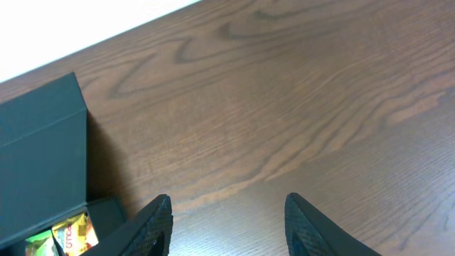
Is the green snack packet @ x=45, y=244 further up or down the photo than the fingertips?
Down

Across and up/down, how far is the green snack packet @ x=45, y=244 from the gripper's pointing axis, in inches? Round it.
Left: 11 inches, then down: 9 inches

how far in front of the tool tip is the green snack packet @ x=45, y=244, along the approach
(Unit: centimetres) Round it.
17 centimetres

